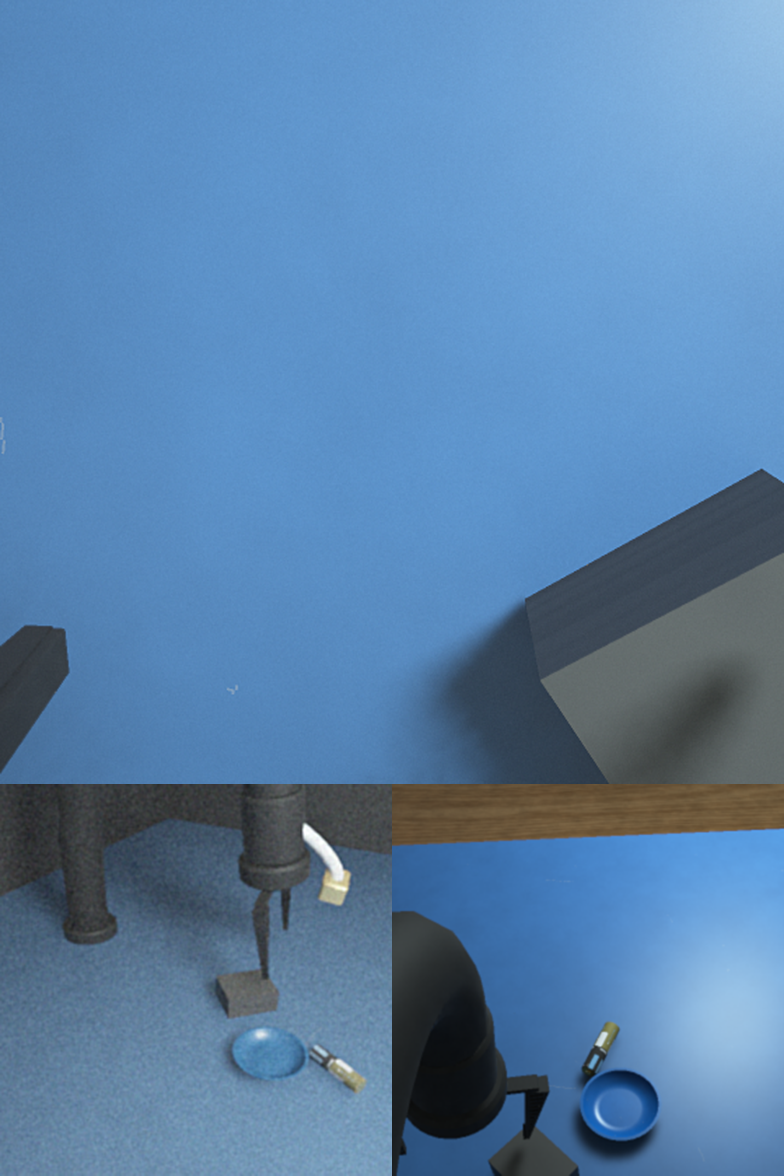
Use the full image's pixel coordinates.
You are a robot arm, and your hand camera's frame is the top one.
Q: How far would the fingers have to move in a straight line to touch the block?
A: 4.3 centimeters.
